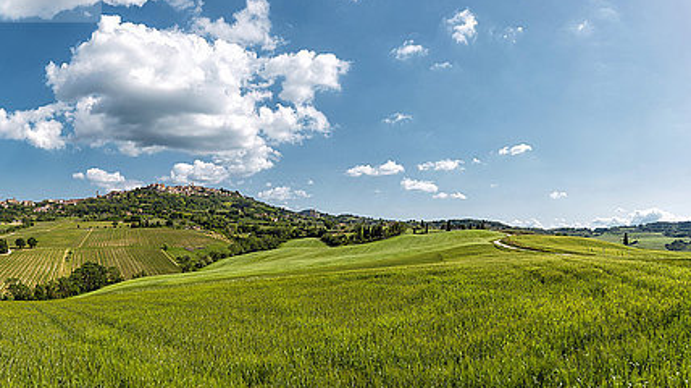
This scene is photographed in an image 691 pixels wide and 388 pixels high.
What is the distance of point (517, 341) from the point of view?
9275 millimetres

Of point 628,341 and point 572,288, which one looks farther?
point 572,288

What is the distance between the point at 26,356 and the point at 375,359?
405 inches

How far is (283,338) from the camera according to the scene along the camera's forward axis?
12.0 m

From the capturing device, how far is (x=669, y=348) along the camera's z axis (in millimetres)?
7691

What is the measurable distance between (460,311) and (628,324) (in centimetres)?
544

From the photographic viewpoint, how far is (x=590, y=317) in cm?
1089

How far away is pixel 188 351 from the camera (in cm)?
1103

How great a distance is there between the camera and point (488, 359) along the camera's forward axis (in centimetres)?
784

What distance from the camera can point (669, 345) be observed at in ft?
26.8

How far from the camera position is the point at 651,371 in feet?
21.5

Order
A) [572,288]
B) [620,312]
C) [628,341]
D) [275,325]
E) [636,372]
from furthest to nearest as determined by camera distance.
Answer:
[572,288] → [275,325] → [620,312] → [628,341] → [636,372]

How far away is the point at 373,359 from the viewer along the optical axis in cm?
913

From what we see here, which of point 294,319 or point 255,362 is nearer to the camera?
point 255,362

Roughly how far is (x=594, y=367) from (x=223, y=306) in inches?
776

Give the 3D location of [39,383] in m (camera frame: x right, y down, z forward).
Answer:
(-6.73, 4.19, 8.03)

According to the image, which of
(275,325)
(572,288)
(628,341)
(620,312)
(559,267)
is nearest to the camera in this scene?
(628,341)

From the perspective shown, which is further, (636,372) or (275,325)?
(275,325)

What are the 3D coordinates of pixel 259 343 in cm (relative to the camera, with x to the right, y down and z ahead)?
(-275, 478, 1164)

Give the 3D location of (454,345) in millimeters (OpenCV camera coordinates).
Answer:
(2823, 3932, 9528)

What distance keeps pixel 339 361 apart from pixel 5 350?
11498 mm

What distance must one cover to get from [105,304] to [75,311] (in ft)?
9.15

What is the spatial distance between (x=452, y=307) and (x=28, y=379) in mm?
13795
